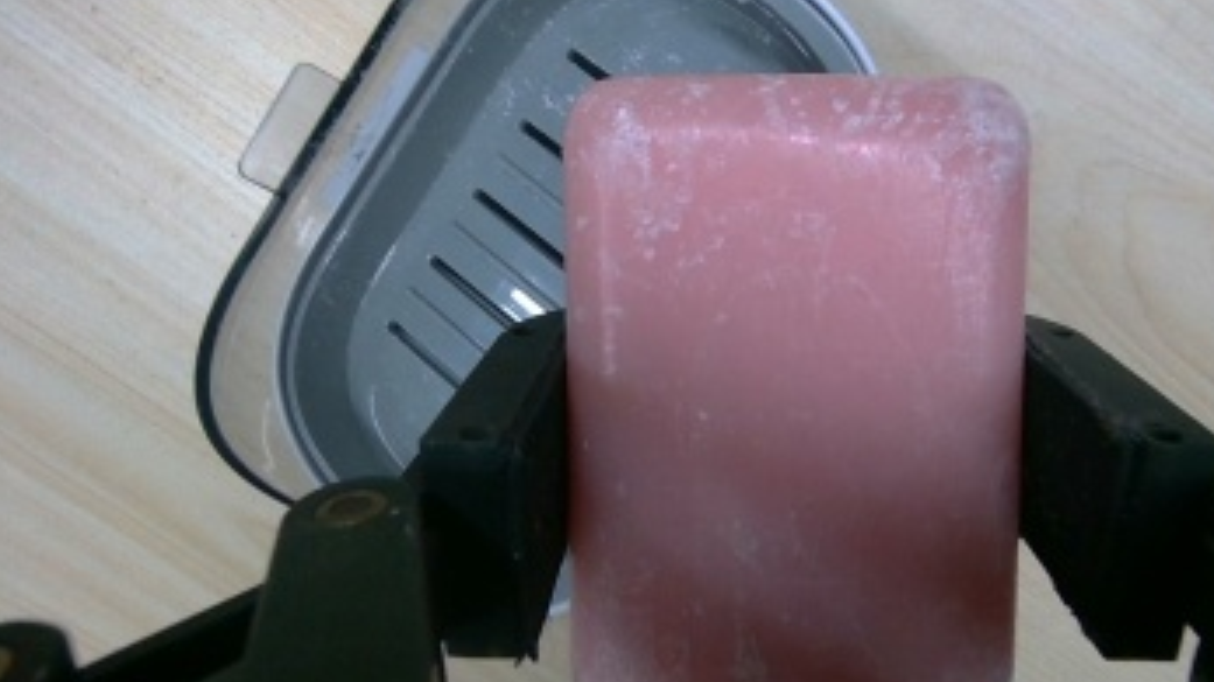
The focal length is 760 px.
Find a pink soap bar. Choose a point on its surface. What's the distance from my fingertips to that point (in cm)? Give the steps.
Where the fingertips would meet: at (779, 362), depth ≈ 11.2 cm
Pink soap bar: at (795, 204), depth ≈ 7.9 cm
Ahead = object depth − fingertip depth = 7.9 − 11.2 = -3.3 cm
Right of the fingertips ≈ -0.1 cm
Down from the fingertips ≈ -1.8 cm
Straight-line distance = √(ahead² + right² + down²) = √((-3.3)² + (-0.1)² + (-1.8)²) = 3.8 cm
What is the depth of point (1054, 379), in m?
0.082
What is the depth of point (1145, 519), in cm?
7.1
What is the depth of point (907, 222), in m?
0.078
